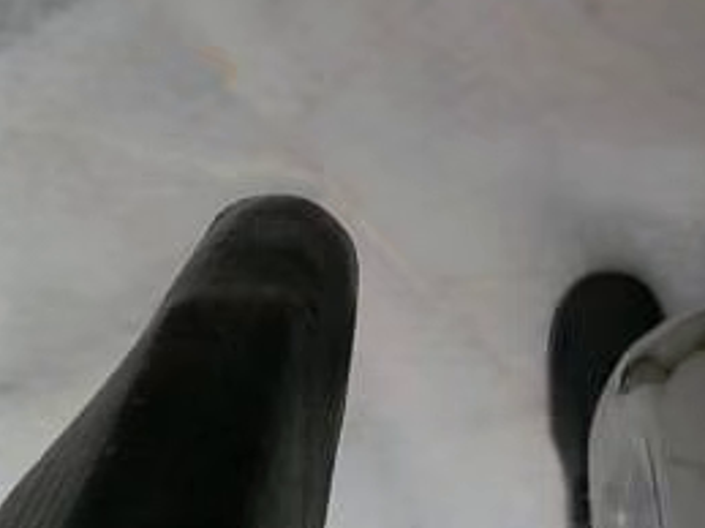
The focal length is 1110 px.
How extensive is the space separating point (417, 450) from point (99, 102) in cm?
26.9

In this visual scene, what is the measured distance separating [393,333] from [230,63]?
17.9cm

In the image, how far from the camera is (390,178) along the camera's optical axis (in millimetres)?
627

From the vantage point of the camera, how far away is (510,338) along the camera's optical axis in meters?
0.622

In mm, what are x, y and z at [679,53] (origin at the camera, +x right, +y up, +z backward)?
(183, 118, -596)

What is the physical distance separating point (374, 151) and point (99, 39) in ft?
0.559

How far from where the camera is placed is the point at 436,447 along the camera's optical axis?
632 mm

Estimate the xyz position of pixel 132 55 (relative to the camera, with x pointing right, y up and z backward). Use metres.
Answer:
(-0.124, 0.120, -0.645)

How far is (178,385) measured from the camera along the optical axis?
71mm

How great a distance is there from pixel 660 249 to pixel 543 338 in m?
0.083

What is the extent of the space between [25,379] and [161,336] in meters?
0.619

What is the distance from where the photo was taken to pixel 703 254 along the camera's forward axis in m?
0.602

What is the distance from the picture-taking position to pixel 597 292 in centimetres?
60.3

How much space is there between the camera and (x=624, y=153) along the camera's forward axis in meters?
0.605

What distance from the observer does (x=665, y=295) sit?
1.991ft

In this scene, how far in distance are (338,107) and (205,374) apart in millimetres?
565

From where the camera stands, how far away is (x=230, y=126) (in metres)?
0.639

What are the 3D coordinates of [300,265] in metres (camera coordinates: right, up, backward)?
(-0.004, 0.000, -0.085)
